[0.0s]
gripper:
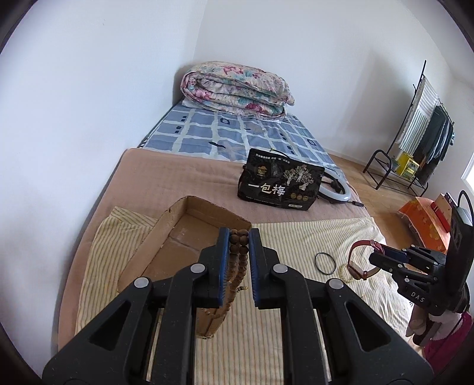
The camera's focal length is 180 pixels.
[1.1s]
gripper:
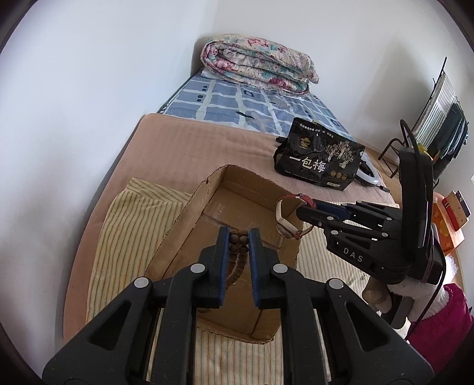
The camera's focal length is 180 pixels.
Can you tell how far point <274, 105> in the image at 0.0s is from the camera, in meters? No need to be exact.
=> 1.11 m.
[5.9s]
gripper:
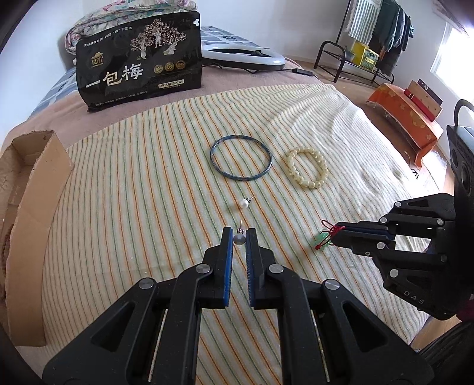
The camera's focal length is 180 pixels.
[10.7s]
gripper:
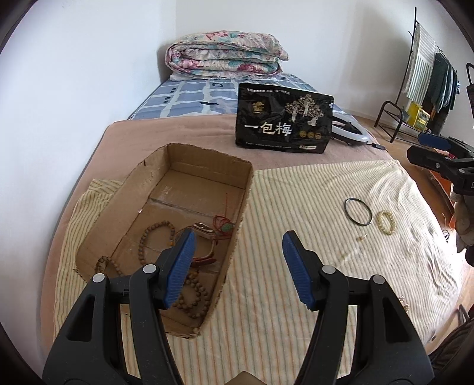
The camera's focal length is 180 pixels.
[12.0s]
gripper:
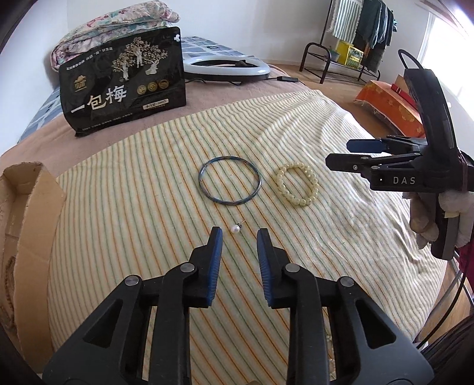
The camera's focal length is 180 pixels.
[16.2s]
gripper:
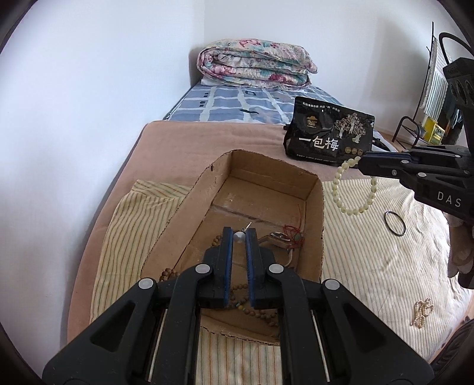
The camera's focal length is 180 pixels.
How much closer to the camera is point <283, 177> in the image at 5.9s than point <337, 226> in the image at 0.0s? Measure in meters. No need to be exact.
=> 0.33 m.
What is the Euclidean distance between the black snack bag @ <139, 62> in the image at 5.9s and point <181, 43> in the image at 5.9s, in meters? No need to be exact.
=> 0.08 m.
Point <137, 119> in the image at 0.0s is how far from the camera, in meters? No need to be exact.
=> 0.59 m.
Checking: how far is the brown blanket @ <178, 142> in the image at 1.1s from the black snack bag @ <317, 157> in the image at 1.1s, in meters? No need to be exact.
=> 0.36 m.
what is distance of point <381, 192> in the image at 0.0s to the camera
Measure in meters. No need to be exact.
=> 1.59 m.
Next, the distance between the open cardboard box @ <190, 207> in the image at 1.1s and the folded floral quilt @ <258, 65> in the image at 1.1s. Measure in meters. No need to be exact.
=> 1.00 m.
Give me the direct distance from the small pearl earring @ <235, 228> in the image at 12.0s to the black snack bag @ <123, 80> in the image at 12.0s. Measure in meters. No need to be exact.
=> 0.29 m.
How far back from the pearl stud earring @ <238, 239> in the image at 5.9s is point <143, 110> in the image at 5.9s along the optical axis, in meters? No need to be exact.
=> 0.13 m.
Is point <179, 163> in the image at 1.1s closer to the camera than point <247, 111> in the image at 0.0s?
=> Yes.
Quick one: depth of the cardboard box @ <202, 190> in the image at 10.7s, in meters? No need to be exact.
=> 0.31 m.
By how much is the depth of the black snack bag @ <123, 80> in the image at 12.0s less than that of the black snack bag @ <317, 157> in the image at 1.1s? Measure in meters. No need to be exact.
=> 0.21 m.
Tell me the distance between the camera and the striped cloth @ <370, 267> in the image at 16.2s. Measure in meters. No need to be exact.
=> 0.22 m.
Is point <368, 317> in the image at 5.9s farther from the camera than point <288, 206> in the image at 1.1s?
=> No.
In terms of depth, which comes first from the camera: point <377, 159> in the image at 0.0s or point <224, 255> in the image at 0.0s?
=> Point <224, 255> in the image at 0.0s.
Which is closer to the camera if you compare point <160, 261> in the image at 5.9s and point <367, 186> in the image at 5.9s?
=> Point <160, 261> in the image at 5.9s.
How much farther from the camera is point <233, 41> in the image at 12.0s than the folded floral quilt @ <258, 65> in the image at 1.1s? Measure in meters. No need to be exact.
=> 0.37 m.
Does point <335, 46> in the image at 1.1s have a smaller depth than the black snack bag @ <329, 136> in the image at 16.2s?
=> No.
